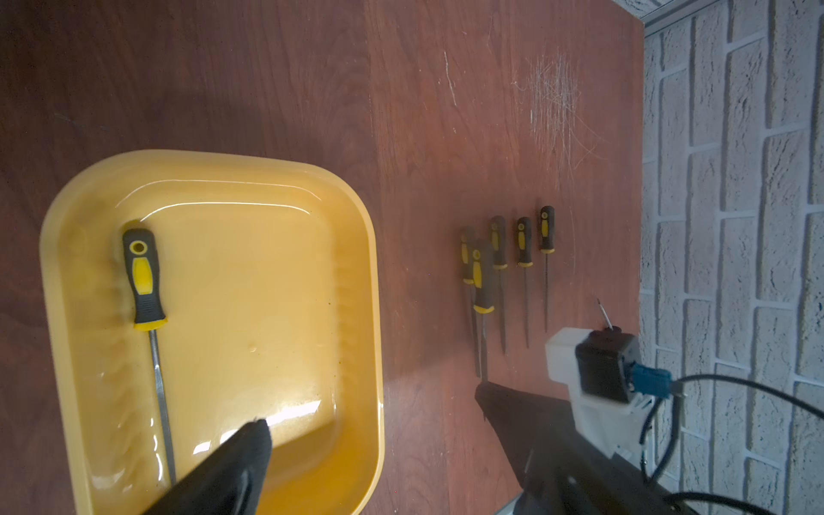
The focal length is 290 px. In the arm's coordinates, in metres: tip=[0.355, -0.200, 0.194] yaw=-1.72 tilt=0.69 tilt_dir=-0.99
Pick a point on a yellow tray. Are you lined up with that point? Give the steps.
Yellow tray: at (270, 335)
Where the gripper would land if lowered vertically: (298, 320)
Gap right in the image ≈ -0.021 m
Gap up in the image ≈ -0.009 m
Image right, in the arm's axes = (cos(yaw), sin(yaw)) = (cos(-1.72), sin(-1.72)) = (-0.149, -0.989)
Image up, in the arm's axes = (-sin(yaw), cos(yaw)) = (0.989, -0.149)
Move = gap right · image right + gap up · image up = -0.021 · (-0.149, -0.989) + (-0.009) · (0.989, -0.149) = (-0.006, 0.022) m
New position = tip + move = (0.355, -0.200) + (-0.006, 0.022) = (0.349, -0.178) m
Length of the move = √((-0.006)² + 0.022²) = 0.023 m
Lined up (within 0.02 m)? 0.023 ≥ 0.02, so no
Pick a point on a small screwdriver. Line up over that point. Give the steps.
Small screwdriver: at (525, 226)
Where the gripper would land if lowered vertically: (298, 320)
Gap right in the image ≈ 0.281 m
Gap up in the image ≈ 0.086 m
Image right, in the arm's axes = (cos(yaw), sin(yaw)) = (cos(-1.72), sin(-1.72)) = (-0.149, -0.989)
Image up, in the arm's axes = (-sin(yaw), cos(yaw)) = (0.989, -0.149)
Move = gap right · image right + gap up · image up = 0.281 · (-0.149, -0.989) + 0.086 · (0.989, -0.149) = (0.043, -0.291) m
New position = tip + move = (0.355, -0.200) + (0.043, -0.291) = (0.398, -0.491) m
Length of the move = √(0.043² + (-0.291)²) = 0.294 m
Already lined up (within 0.02 m)? 0.294 ≥ 0.02, so no
